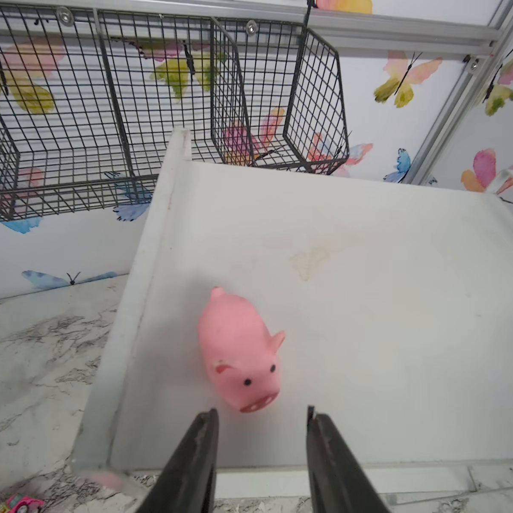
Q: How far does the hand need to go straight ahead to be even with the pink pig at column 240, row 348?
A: 24 mm
